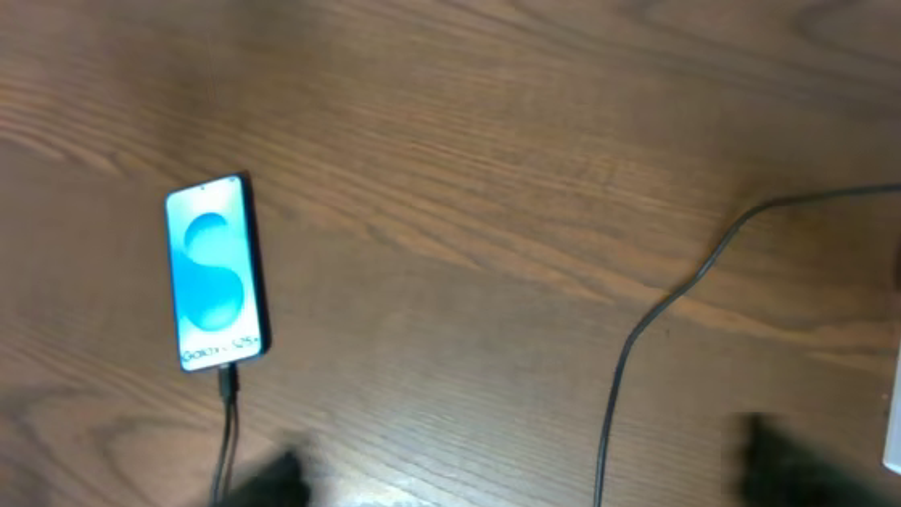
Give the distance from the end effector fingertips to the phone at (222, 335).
Estimated at 16 inches.
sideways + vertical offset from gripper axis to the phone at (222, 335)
Move the gripper 9 inches to the left and 5 inches down.
